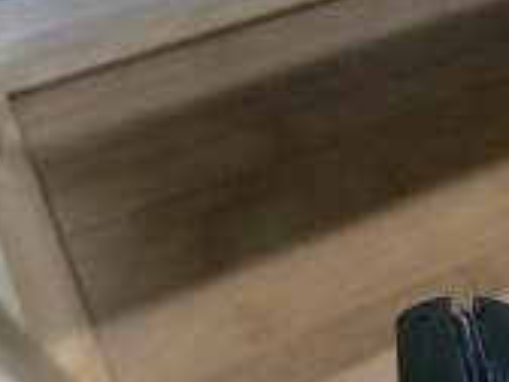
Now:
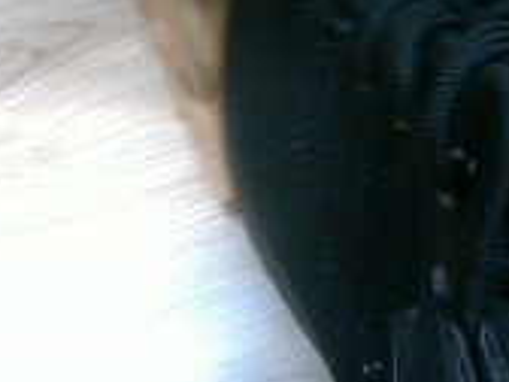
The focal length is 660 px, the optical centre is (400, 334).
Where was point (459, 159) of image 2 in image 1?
out of view
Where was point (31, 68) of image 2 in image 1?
out of view
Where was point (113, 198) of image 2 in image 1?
out of view
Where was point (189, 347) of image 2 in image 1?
out of view
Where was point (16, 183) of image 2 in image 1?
out of view
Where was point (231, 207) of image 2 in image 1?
out of view
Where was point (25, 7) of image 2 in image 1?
out of view
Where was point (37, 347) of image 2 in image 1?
out of view
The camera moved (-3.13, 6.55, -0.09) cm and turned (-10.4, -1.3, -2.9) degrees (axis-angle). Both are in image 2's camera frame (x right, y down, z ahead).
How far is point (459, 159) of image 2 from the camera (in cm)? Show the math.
In image 1: out of view, so can't triangulate
Estimated depth: about 11.0 cm
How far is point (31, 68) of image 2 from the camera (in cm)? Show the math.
In image 1: out of view, so can't triangulate
Estimated depth: about 22.8 cm
